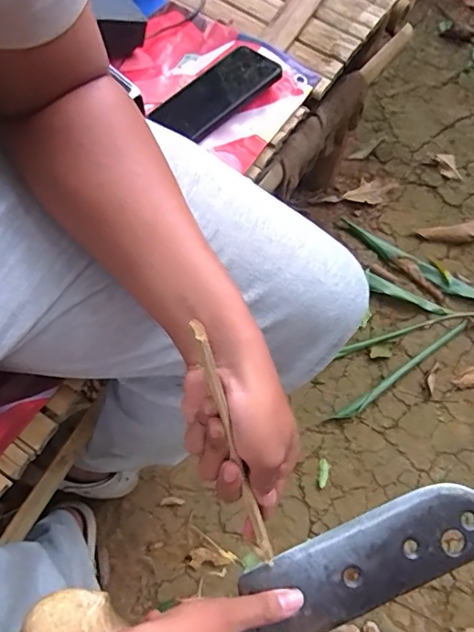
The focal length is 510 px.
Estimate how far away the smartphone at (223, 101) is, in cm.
59.7
